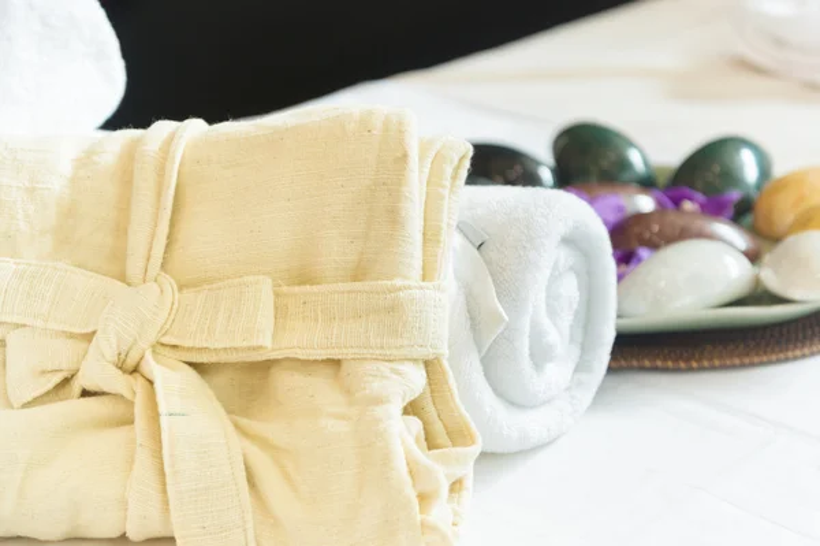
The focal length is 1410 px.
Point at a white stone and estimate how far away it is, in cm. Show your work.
Pixel: (686, 279)
Endpoints: (618, 294), (753, 266)
Apparent span = sqrt((753 - 618)^2 + (294 - 266)^2) = 138 px
True span ≈ 6.6 cm
Distance from the camera = focal length * true span / apparent span = 1410 * 6.6 / 138 = 67.4 cm
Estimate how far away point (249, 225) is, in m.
0.548
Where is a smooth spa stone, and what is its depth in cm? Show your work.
Pixel: (681, 231)
Endpoints: (614, 227), (753, 236)
Apparent span = sqrt((753 - 614)^2 + (236 - 227)^2) = 139 px
True span ≈ 7.1 cm
Distance from the camera = focal length * true span / apparent span = 1410 * 7.1 / 139 = 72.0 cm
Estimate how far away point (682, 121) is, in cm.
98.0
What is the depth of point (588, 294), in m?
0.623
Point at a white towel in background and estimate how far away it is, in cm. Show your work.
Pixel: (529, 312)
Endpoints: (524, 449), (535, 189)
Apparent span = sqrt((535 - 524)^2 + (449 - 189)^2) = 260 px
True span ≈ 10.9 cm
Distance from the camera = focal length * true span / apparent span = 1410 * 10.9 / 260 = 59.1 cm
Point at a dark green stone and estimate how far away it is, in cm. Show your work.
Pixel: (599, 156)
Endpoints: (552, 147), (653, 171)
Apparent span = sqrt((653 - 552)^2 + (171 - 147)^2) = 104 px
True span ≈ 5.9 cm
Distance from the camera = focal length * true span / apparent span = 1410 * 5.9 / 104 = 80.0 cm
